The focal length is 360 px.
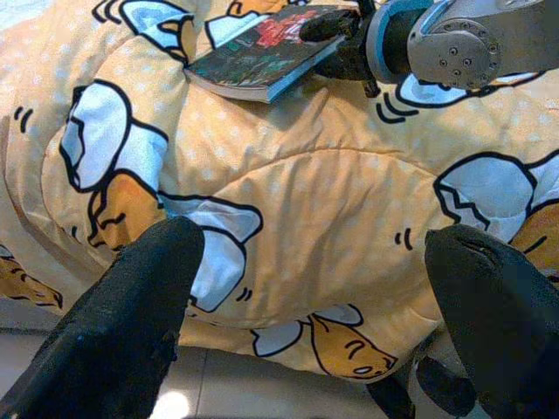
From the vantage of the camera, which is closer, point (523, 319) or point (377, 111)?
point (523, 319)

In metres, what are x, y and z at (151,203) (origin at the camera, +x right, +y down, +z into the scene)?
(-0.129, -0.004, 0.347)

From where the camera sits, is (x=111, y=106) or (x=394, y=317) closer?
(x=111, y=106)

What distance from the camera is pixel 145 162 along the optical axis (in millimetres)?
347

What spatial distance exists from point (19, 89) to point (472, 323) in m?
0.468

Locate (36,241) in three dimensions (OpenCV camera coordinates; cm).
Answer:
(-30.5, 4.1, 43.3)

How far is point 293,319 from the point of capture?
502 millimetres

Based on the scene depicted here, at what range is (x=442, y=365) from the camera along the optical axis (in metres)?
0.509

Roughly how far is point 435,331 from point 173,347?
498mm

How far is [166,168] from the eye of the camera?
0.372 meters

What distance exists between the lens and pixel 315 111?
380 mm

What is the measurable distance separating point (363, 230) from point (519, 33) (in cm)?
22.9

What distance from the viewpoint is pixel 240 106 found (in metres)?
0.384

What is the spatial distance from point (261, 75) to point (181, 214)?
0.172 m

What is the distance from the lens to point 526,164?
367mm

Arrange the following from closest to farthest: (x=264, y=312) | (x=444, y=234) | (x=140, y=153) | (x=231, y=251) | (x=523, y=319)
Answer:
(x=523, y=319)
(x=444, y=234)
(x=140, y=153)
(x=231, y=251)
(x=264, y=312)

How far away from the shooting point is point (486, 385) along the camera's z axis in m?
0.071

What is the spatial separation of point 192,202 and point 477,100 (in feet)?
1.089

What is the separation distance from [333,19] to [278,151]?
0.441 ft

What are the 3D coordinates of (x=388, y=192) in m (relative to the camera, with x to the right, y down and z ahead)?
(0.112, -0.017, 0.375)

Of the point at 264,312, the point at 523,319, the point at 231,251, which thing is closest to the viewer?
the point at 523,319

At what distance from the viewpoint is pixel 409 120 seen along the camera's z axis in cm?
38.1
